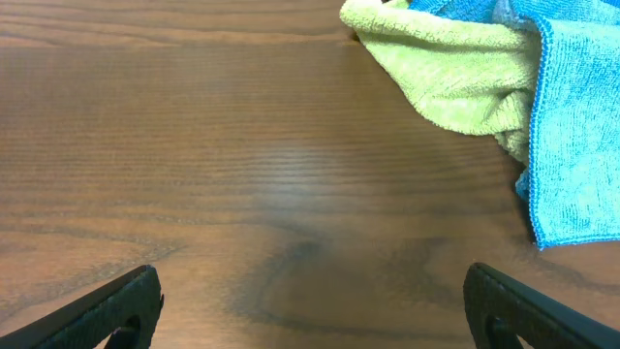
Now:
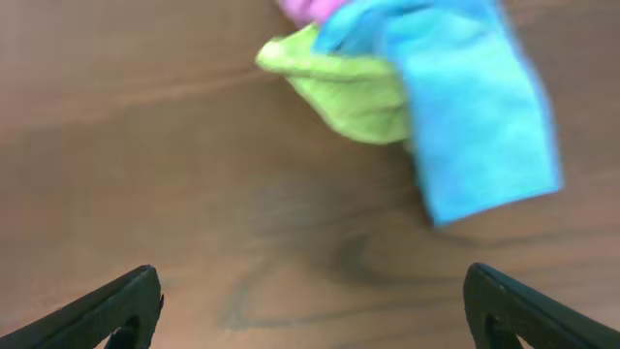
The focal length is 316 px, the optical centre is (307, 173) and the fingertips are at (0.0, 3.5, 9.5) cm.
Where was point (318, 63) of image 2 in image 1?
[419, 20]
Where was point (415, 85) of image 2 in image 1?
[553, 54]
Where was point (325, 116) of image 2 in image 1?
[407, 92]
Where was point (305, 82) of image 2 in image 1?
[392, 48]
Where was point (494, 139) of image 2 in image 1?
out of view
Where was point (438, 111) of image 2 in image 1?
[577, 93]
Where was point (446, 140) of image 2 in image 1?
[576, 134]
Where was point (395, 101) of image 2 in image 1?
[512, 80]
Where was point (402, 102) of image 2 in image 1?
[522, 80]
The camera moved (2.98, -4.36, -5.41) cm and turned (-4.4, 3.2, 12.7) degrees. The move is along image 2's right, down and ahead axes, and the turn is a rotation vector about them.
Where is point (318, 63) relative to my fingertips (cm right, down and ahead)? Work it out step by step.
Match in image 1: (419, 20)
Lens distortion: small
With the camera's turn undone = (419, 20) rotated by (4.4, -3.2, -12.7) degrees = (364, -28)
Disparity in y = -28 − 63 = -91 px
Pixels from centre = -28 − 173 = -201 px
Depth = (focal length × move down − pixels from centre × move ahead) ÷ disparity = (316 × (-4.36) − (-201) × (-5.41)) ÷ (-91) = (-1377.76 − 1087.41) ÷ (-91) = -2465.17 ÷ (-91) = 27.1 cm
Right of the camera = (x − centre x) × depth ÷ focal length = (318 − 307) × 27.1 ÷ 316 = 0.9 cm
Down from the camera = (y − centre y) × depth ÷ focal length = (63 − 173) × 27.1 ÷ 316 = -9.4 cm
From the fingertips = (right, down, depth) − fingertips = (0.9, -9.4, 27.1) − (0.0, 3.5, 9.5) = (0.9, -12.9, 17.6) cm
Between the fingers? no
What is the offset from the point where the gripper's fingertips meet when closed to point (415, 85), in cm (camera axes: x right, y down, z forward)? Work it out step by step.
Match in image 1: (553, 54)
Lens distortion: small
With the camera's turn undone = (553, 54) rotated by (4.4, -3.2, -12.7) degrees = (500, -19)
Disparity in y = -19 − 85 = -104 px
Pixels from centre = -19 − 173 = -192 px
Depth = (focal length × move down − pixels from centre × move ahead) ÷ disparity = (316 × (-4.36) − (-192) × (-5.41)) ÷ (-104) = (-1377.76 − 1038.72) ÷ (-104) = -2416.48 ÷ (-104) = 23.2 cm
Right of the camera = (x − centre x) × depth ÷ focal length = (415 − 307) × 23.2 ÷ 316 = 7.9 cm
Down from the camera = (y − centre y) × depth ÷ focal length = (85 − 173) × 23.2 ÷ 316 = -6.5 cm
From the fingertips = (right, down, depth) − fingertips = (7.9, -6.5, 23.2) − (0.0, 3.5, 9.5) = (7.9, -10.0, 13.7) cm
Between the fingers? no
